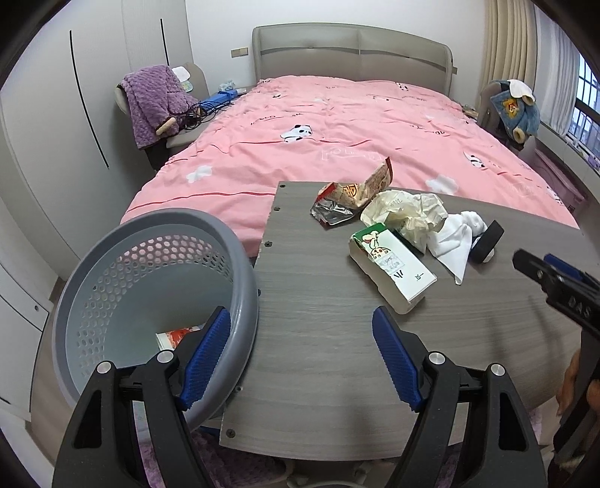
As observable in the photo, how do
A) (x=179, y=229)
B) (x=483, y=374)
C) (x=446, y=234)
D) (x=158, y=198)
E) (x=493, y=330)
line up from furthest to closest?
(x=158, y=198) > (x=179, y=229) > (x=446, y=234) > (x=493, y=330) > (x=483, y=374)

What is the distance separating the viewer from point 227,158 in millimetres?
515

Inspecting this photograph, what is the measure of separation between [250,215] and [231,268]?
0.235 metres

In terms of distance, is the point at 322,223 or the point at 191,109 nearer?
the point at 322,223

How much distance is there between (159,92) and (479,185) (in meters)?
1.385

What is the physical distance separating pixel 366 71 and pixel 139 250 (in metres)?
2.199

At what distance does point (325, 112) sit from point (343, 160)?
17.30 inches

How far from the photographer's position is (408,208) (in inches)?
8.70

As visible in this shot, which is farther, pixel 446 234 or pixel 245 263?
pixel 446 234

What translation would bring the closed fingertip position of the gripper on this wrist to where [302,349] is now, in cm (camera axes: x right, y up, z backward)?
(0.1, -3.8, -4.1)

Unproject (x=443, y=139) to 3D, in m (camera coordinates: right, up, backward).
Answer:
(0.483, 0.398, -0.602)

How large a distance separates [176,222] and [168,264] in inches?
3.26

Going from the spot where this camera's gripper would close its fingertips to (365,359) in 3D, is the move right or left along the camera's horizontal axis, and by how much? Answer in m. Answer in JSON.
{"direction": "right", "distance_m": 0.050}

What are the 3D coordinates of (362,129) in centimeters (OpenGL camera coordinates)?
(18.6, 38.6, -60.8)

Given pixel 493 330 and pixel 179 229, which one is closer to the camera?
pixel 493 330

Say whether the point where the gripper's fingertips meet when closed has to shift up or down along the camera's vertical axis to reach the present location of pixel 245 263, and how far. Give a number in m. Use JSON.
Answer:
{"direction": "up", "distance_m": 0.029}

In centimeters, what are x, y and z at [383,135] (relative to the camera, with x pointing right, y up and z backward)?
(23.9, 35.3, -57.8)

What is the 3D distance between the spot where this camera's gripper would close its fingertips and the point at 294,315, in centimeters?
6.3

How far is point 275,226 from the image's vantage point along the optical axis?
0.848 feet

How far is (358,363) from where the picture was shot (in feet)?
0.530

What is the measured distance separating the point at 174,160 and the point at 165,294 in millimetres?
523

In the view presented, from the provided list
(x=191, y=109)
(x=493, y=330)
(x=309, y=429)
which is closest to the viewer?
(x=309, y=429)

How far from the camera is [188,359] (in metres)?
0.073

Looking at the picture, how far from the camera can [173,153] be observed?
1.030m

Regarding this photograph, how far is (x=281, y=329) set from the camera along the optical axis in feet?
0.602

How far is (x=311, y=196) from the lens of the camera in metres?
0.290

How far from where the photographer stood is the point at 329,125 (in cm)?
64.9
